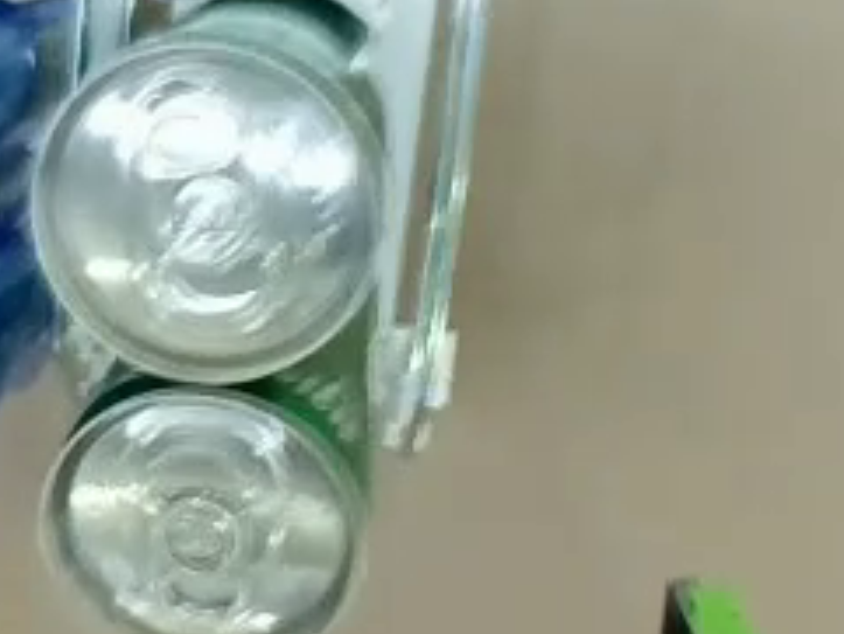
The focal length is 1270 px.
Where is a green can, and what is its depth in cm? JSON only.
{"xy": [204, 502], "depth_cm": 18.8}
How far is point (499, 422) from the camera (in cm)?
33.6
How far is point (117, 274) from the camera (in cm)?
17.8
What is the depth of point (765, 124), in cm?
31.1
